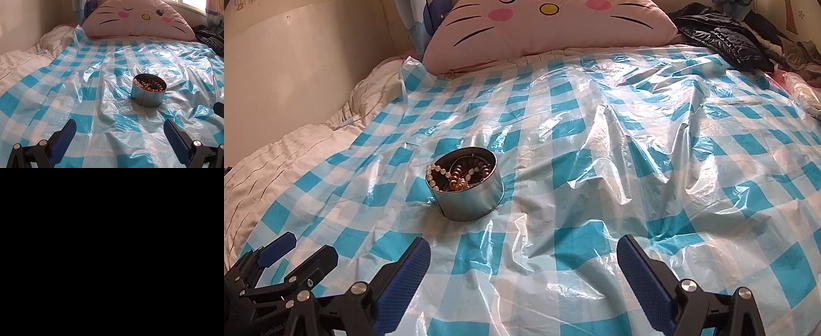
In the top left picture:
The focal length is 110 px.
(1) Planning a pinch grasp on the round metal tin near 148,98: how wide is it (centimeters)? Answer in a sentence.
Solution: The physical width of the round metal tin near 148,98 comes out to 8.8 centimeters.
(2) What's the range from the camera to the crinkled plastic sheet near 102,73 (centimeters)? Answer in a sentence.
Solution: From the lens, the crinkled plastic sheet near 102,73 is about 38.7 centimeters away.
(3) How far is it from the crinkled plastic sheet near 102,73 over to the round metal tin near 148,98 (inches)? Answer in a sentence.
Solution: The Euclidean distance from the crinkled plastic sheet near 102,73 to the round metal tin near 148,98 measures 7.8 inches.
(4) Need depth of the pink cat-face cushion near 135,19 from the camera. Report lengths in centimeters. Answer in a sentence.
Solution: In this image, the depth of the pink cat-face cushion near 135,19 is roughly 77.9 centimeters.
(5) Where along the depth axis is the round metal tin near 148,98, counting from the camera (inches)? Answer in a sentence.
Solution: The round metal tin near 148,98 appears at a camera distance of 10.4 inches.
